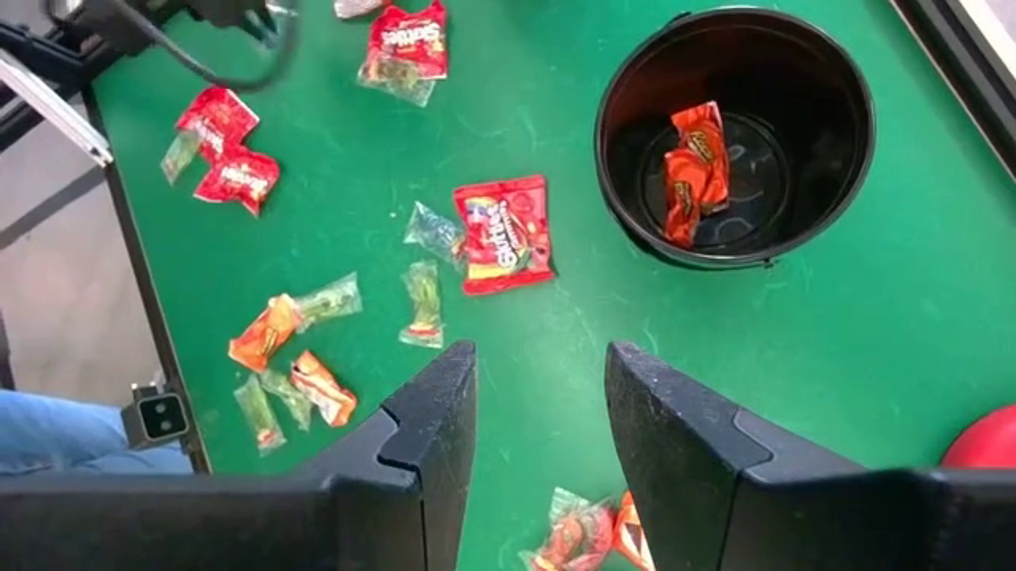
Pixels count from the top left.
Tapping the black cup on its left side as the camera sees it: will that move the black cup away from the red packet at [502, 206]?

yes

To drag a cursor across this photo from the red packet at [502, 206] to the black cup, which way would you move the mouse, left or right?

right

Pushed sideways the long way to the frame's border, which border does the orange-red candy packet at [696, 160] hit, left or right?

left

